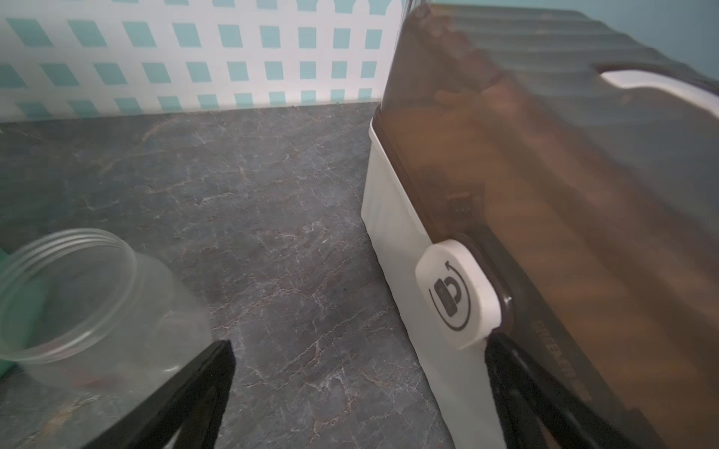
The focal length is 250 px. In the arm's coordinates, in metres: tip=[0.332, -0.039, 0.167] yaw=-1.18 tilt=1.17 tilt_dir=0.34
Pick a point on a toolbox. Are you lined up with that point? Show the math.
Toolbox: pixel (545, 195)
Spot straight below the gripper: (332, 407)
Offset right in the picture ~ 0.075 m
Offset up in the picture ~ 0.053 m
Picture right, in the arm's axes = (cos(yaw), sin(yaw)) = (cos(-1.18), sin(-1.18)) = (0.381, -0.925)
Picture up, in the arm's axes = (-sin(yaw), cos(yaw)) = (0.925, 0.381)
Move = offset right * picture right + offset up * picture up = 0.075 * (0.381, -0.925) + 0.053 * (0.925, 0.381) = (0.078, -0.049) m
New position = tip + move = (0.332, -0.039) + (0.078, -0.049) = (0.410, -0.088) m
Distance to move = sqrt(0.078**2 + (-0.049)**2) = 0.092 m
Lined up (within 0.02 m)? 0.092 >= 0.02, so no
